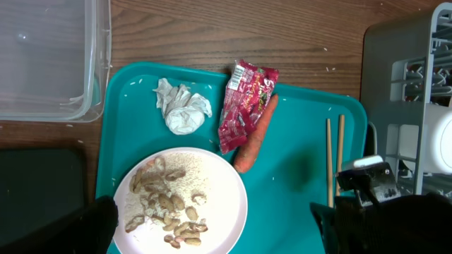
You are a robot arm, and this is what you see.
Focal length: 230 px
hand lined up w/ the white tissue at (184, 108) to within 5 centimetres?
no
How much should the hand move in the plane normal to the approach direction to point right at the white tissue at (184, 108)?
left 5.4 centimetres / down 3.6 centimetres
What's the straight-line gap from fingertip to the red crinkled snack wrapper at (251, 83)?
approximately 24.4 centimetres
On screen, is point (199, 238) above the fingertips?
no
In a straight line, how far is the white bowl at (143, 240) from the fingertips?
approximately 28.0 centimetres
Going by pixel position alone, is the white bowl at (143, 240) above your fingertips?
no
